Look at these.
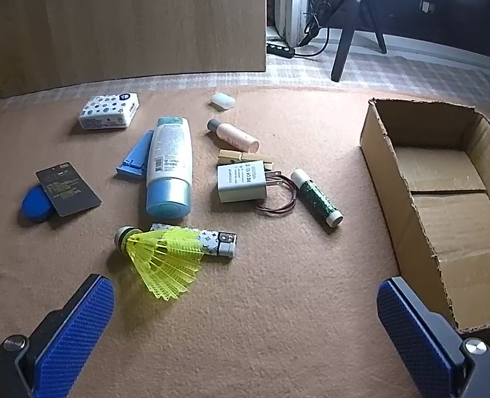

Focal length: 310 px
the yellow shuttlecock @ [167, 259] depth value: 9.7 inches.
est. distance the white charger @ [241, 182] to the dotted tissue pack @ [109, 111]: 8.0 inches.
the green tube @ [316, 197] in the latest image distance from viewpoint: 11.1 inches.
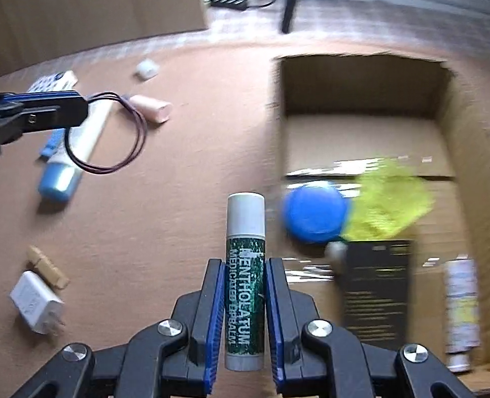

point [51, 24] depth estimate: 14.7 inches.
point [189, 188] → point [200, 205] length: 0.8 inches.
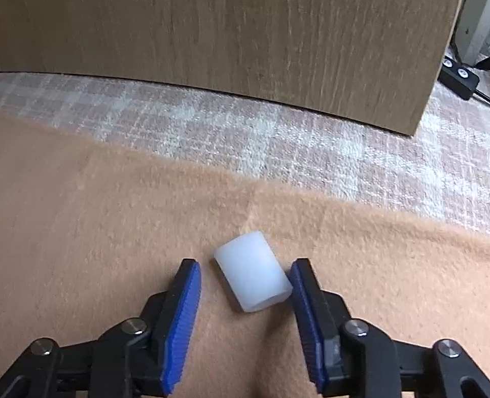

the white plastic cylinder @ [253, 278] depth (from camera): 4.4 inches.
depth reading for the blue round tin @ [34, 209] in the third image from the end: 11.1 inches.
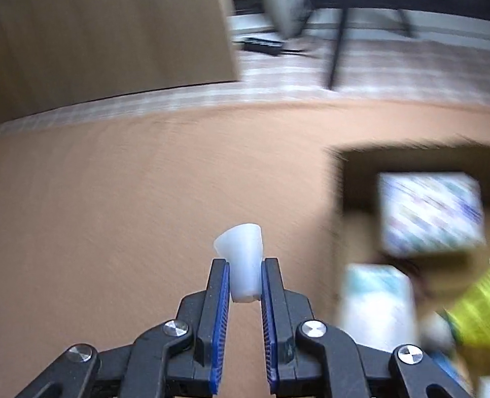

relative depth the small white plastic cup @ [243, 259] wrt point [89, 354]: 2.2 inches.
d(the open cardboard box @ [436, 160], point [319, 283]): 4.4 inches.
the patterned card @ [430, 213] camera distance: 6.6 inches.
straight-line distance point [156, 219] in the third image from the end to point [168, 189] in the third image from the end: 1.1 inches.
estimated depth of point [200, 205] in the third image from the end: 9.7 inches.
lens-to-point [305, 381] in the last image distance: 2.6 inches.
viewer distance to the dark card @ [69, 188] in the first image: 12.0 inches.
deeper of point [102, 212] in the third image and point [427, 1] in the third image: Point [102, 212] in the third image.
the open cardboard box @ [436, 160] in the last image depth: 7.0 inches.
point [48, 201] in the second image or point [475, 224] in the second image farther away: Point [48, 201] in the second image.
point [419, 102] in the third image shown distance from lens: 5.3 inches.
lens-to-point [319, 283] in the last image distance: 7.8 inches.
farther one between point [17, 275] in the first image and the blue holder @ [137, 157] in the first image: The blue holder @ [137, 157] in the first image.
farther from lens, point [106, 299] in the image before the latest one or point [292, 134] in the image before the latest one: Point [292, 134] in the image before the latest one.
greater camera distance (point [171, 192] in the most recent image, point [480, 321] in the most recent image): Point [171, 192] in the most recent image.
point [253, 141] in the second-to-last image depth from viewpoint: 6.1 inches.
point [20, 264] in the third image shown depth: 5.1 inches.
